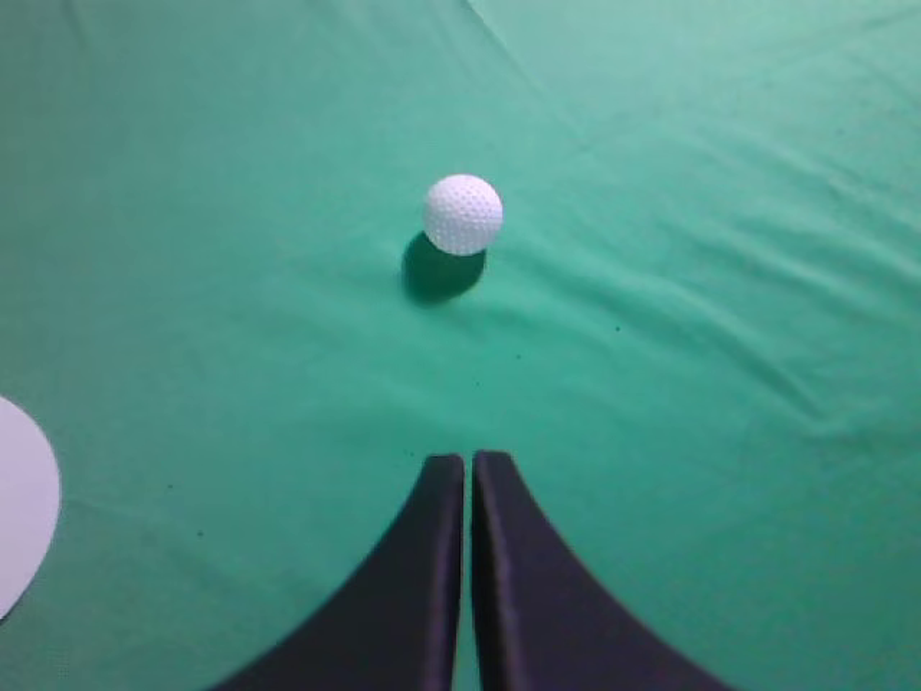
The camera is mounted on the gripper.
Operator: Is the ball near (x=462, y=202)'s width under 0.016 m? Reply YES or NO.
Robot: NO.
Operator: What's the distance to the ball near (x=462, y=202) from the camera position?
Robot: 33.6 cm or so.
